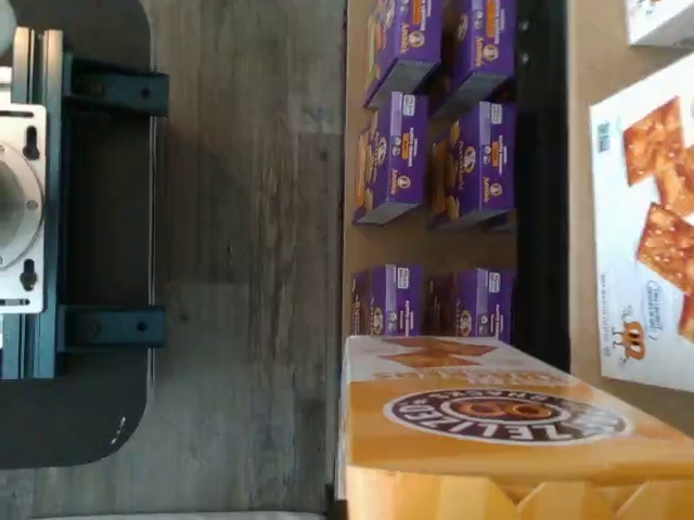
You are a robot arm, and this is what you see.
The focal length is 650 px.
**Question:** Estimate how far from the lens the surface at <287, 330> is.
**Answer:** 40.5 inches from the camera.

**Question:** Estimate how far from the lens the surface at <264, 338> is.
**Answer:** 40.2 inches from the camera.

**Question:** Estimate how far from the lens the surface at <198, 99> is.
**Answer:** 40.5 inches from the camera.

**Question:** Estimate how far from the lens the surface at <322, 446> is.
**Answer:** 40.5 inches from the camera.

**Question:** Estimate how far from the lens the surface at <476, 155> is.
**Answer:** 32.8 inches from the camera.

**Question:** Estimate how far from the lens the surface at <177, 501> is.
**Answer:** 38.4 inches from the camera.

